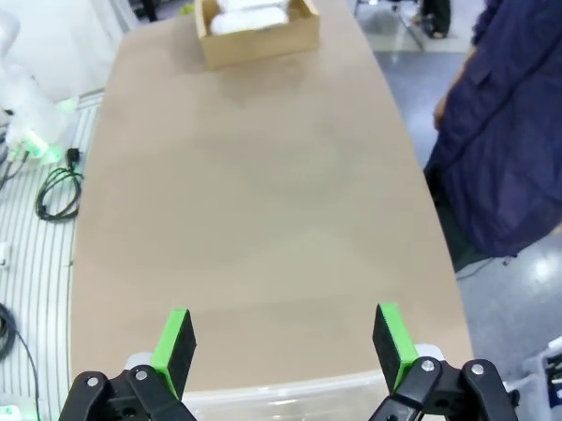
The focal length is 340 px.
(1) Point x=153, y=401 closer than 6 cm to the lens?
Solution: No.
(2) Point x=381, y=376 closer than 18 cm to the lens?
Solution: No.
(3) Point x=482, y=317 closer than 98 cm to the lens?
Solution: No.
(4) Point x=96, y=251 closer than 40 cm to the lens?
Solution: No.
(5) Point x=535, y=299 closer than 61 cm to the lens?
Solution: No.
(6) Point x=71, y=336 closer than 18 cm to the lens?
Solution: No.
(7) Quick one: depth of point x=470, y=30?
Solution: 209.9 cm.
